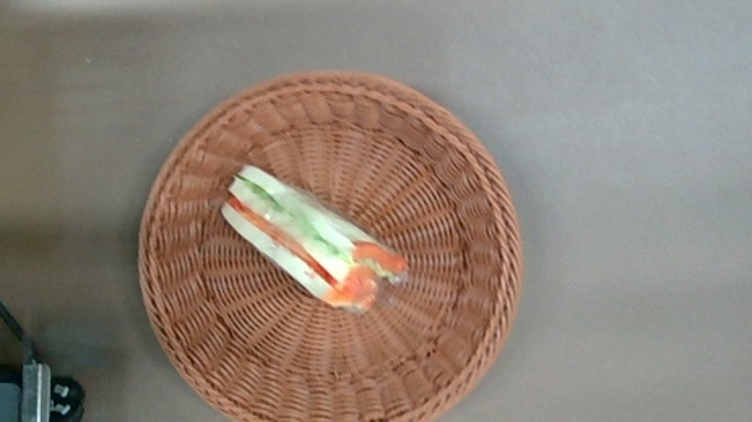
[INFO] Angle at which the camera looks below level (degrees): 83 degrees
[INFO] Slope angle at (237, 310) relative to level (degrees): 2 degrees
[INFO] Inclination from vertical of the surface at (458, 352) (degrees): 31 degrees
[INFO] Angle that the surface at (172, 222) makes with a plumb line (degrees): 33 degrees
